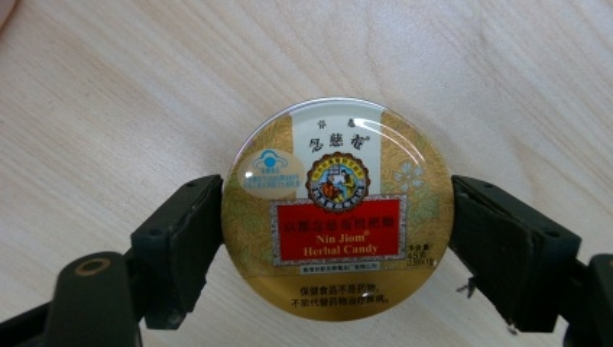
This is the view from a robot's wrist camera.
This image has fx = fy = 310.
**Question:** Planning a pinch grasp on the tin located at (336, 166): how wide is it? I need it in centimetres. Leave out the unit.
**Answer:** 5.7

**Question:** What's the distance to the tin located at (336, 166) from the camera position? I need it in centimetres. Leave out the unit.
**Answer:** 7.4

